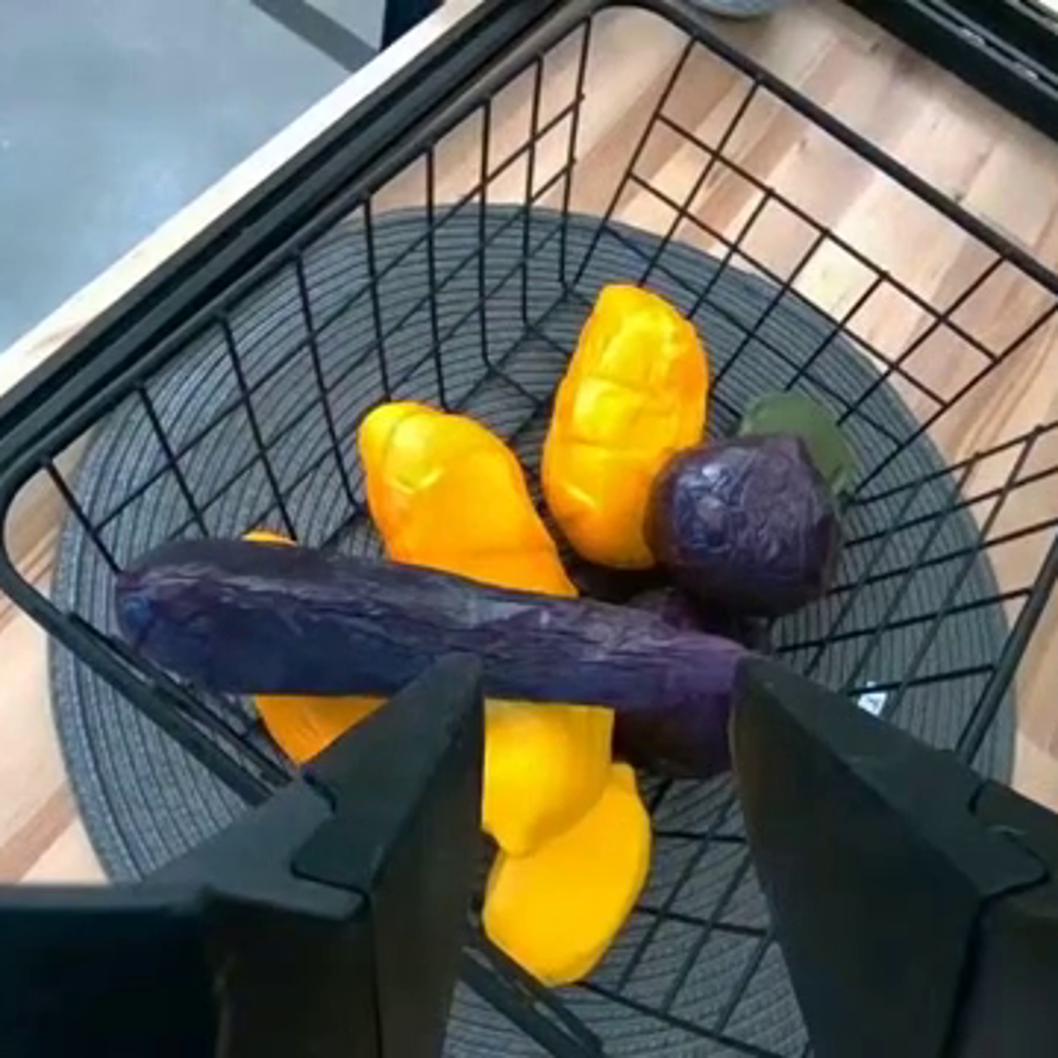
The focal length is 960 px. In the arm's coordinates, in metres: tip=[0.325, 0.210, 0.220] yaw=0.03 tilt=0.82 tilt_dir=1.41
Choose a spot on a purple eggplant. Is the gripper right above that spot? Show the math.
Purple eggplant: at (445, 624)
Where the gripper would land: (433, 895)
Gap right in the picture ~ -0.009 m
Gap up in the picture ~ 0.056 m
Picture right, in the arm's axes = (cos(yaw), sin(yaw)) = (cos(0.03), sin(0.03)) = (1.000, 0.030)
Picture up, in the arm's axes = (-sin(yaw), cos(yaw)) = (-0.030, 1.000)
Move = gap right * picture right + gap up * picture up = -0.009 * (1.000, 0.030) + 0.056 * (-0.030, 1.000) = (-0.011, 0.056) m
New position = tip + move = (0.325, 0.210) + (-0.011, 0.056) = (0.314, 0.266) m
Length of the move = sqrt((-0.011)**2 + 0.056**2) = 0.057 m
Lined up (within 0.02 m)? 0.057 >= 0.02, so no
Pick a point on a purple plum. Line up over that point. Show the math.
Purple plum: at (747, 515)
Where the gripper would land: (433, 895)
Gap right in the picture ~ 0.081 m
Gap up in the picture ~ 0.102 m
Picture right, in the arm's axes = (cos(yaw), sin(yaw)) = (cos(0.03), sin(0.03)) = (1.000, 0.030)
Picture up, in the arm's axes = (-sin(yaw), cos(yaw)) = (-0.030, 1.000)
Move = gap right * picture right + gap up * picture up = 0.081 * (1.000, 0.030) + 0.102 * (-0.030, 1.000) = (0.078, 0.104) m
New position = tip + move = (0.325, 0.210) + (0.078, 0.104) = (0.403, 0.314) m
Length of the move = sqrt(0.078**2 + 0.104**2) = 0.130 m
Lined up before moving (within 0.02 m)? 0.130 >= 0.02, so no
